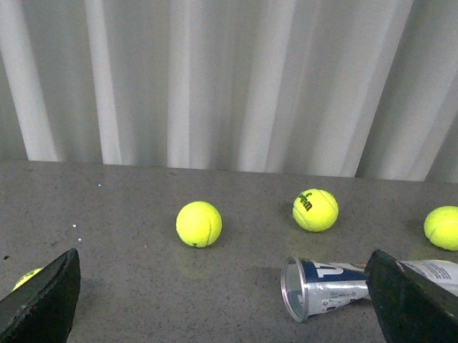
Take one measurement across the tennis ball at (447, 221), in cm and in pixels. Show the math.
Physical size ≈ 6.7 cm
Edges: (447, 206), (447, 249)
Apparent size = 249 - 206 = 43 px
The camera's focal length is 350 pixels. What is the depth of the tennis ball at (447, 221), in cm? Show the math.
Distance from the camera = focal length × physical size / apparent size = 350 × 6.7 / 43 = 54.5 cm
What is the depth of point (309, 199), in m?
0.554
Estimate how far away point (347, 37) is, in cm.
60.7
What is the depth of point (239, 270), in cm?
49.3
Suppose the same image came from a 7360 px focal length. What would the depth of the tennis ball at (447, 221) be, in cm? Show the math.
Distance from the camera = focal length × physical size / apparent size = 7360 × 6.7 / 43 = 1146.8 cm
